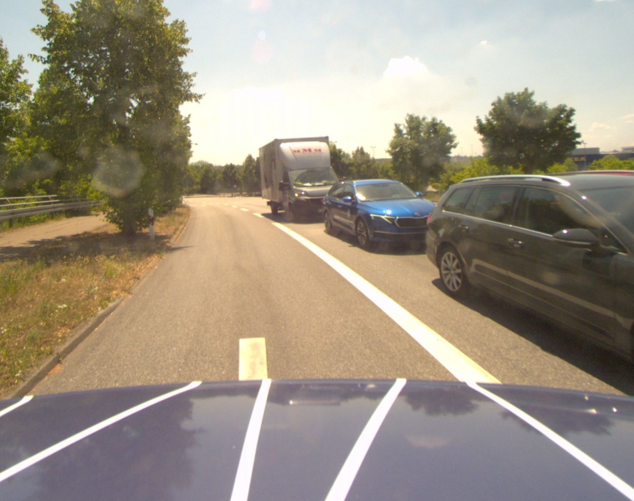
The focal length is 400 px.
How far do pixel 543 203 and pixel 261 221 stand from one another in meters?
13.4

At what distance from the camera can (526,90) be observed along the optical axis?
1331 inches

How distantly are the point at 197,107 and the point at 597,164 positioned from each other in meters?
48.8

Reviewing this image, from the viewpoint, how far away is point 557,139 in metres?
31.6

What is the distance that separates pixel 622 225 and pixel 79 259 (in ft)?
29.7

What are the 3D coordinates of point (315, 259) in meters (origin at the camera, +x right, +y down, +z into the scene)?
(-0.08, 0.16, 8.44)

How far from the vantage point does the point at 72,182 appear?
20091mm

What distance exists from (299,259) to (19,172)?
48.3ft

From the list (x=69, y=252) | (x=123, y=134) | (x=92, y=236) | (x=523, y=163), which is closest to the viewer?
(x=69, y=252)

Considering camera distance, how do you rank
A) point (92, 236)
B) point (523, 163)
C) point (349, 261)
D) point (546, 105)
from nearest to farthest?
point (349, 261) < point (92, 236) < point (546, 105) < point (523, 163)

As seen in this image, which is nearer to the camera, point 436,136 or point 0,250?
point 0,250

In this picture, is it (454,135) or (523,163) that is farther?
(454,135)

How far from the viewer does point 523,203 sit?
414cm

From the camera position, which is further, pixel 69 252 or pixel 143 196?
pixel 143 196

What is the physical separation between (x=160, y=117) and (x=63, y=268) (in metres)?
5.42

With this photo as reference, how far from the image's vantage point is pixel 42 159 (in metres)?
18.0

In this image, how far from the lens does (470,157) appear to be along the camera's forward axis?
58.9 m

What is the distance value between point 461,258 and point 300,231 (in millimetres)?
8358

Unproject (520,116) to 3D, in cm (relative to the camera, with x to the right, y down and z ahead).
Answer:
(1601, -1085, 3273)

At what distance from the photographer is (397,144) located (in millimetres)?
42534

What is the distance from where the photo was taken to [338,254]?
8.92m

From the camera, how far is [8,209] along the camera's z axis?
12.7 meters

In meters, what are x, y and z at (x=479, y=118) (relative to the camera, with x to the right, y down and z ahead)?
(13.63, -11.35, 34.50)
